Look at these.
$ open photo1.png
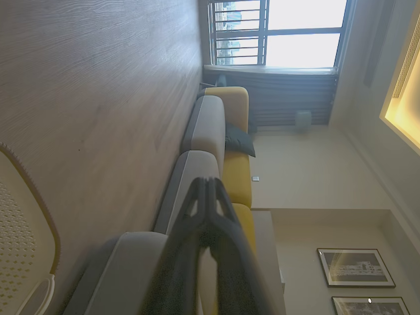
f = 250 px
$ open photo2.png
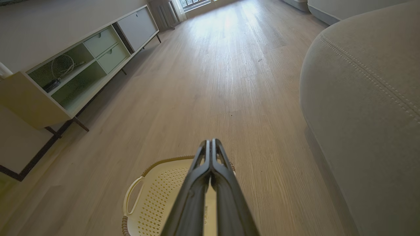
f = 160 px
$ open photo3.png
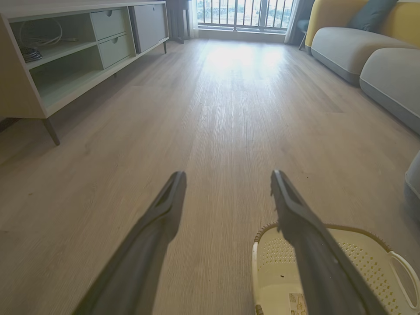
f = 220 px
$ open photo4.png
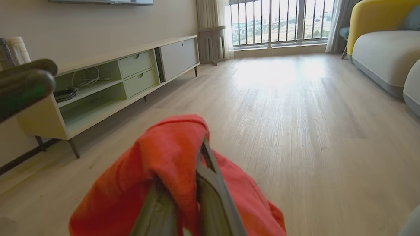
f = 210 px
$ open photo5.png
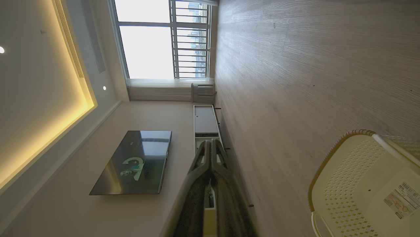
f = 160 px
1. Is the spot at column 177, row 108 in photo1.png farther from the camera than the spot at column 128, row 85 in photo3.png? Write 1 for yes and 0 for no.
1
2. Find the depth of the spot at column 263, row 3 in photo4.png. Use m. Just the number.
3.46
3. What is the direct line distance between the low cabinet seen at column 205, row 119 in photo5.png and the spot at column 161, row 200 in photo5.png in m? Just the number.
1.22
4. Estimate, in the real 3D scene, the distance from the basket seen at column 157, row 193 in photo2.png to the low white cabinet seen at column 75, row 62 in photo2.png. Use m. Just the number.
1.46
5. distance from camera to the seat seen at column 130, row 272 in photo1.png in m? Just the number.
0.70
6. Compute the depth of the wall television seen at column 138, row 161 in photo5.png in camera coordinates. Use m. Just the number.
2.13
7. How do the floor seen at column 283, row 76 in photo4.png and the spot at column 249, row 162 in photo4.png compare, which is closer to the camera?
spot at column 249, row 162 in photo4.png
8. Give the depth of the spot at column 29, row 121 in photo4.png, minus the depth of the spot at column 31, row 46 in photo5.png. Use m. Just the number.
-1.06
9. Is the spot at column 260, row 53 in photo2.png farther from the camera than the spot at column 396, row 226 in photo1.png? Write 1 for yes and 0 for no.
0
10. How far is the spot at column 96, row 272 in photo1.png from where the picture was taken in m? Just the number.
0.71
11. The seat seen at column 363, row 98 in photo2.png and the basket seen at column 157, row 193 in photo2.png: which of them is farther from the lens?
basket
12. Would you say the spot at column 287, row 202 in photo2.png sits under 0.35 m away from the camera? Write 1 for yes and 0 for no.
0
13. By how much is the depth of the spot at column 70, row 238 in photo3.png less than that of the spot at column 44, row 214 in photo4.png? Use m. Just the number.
0.19
